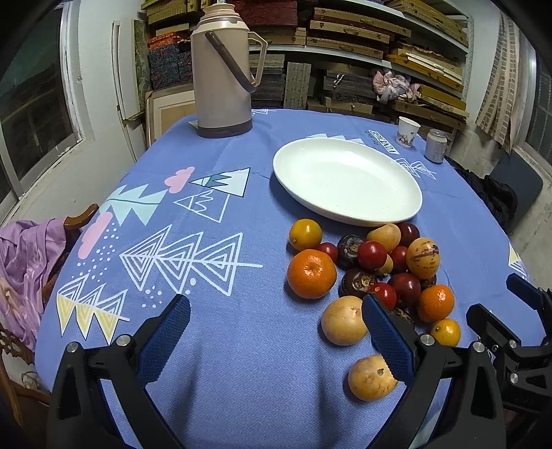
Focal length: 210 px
Lowering the maximum range of a depth filter until one of the beige thermos jug or the tan round fruit seen at (344, 326) is dropped, which goes first? the beige thermos jug
Reading the picture downward from its upper edge, which comes last, the beige thermos jug or the tan round fruit seen at (344, 326)? the tan round fruit
For someone standing across from the camera and looking straight back at it, is the beige thermos jug to the left or right of the tan round fruit seen at (344, 326)? right
Which side of the beige thermos jug, right or left in the camera view, faces away from the tan round fruit seen at (344, 326)? left
